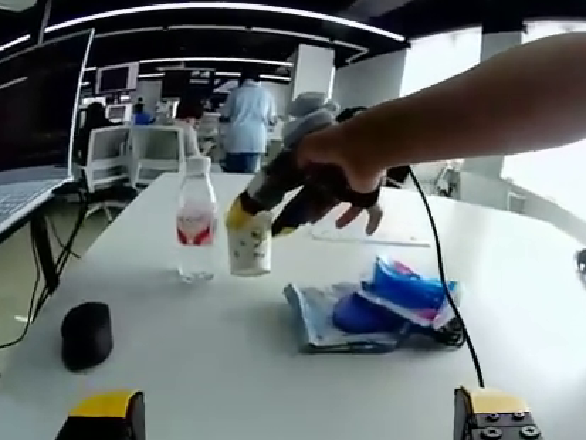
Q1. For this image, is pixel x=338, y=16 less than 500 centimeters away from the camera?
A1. Yes

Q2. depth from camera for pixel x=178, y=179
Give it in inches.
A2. 38.9 inches, roughly.

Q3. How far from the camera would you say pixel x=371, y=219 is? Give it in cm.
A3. I'd say 33.7 centimeters.

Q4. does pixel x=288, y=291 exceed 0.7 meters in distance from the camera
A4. No

